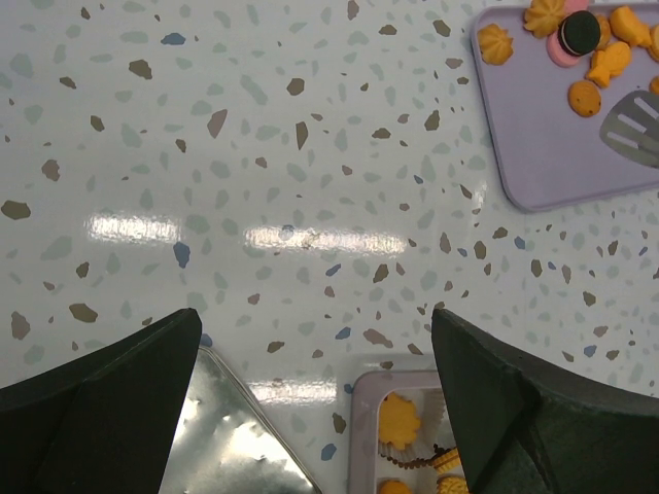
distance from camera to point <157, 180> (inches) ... 13
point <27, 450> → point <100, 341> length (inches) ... 11
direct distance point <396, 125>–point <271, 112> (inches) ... 5
